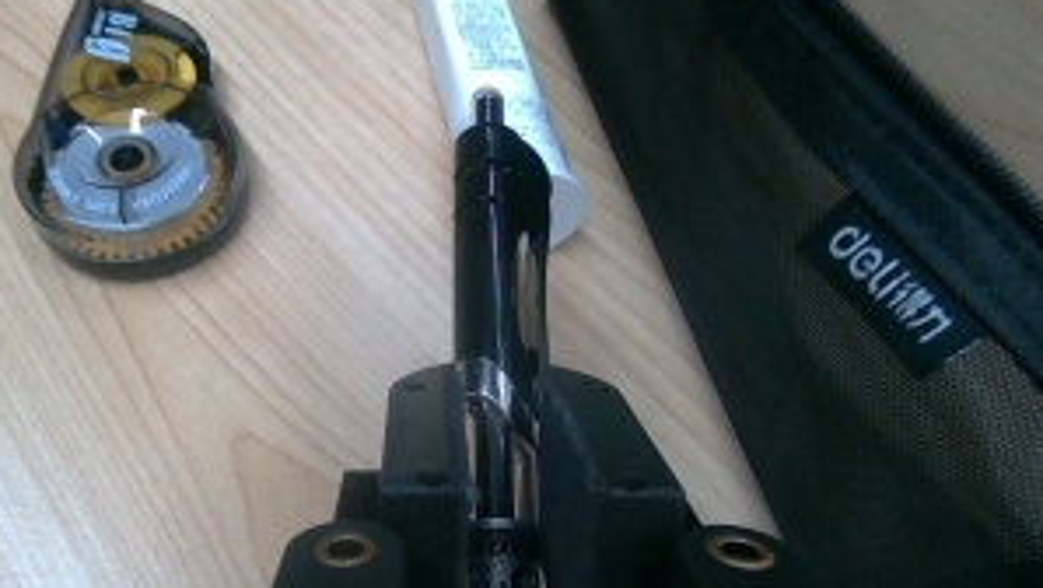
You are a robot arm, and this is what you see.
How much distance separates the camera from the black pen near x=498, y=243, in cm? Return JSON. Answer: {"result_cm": 11.0}
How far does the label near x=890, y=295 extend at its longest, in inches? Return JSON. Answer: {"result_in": 0.9}
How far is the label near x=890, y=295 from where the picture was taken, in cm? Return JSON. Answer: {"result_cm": 9.7}
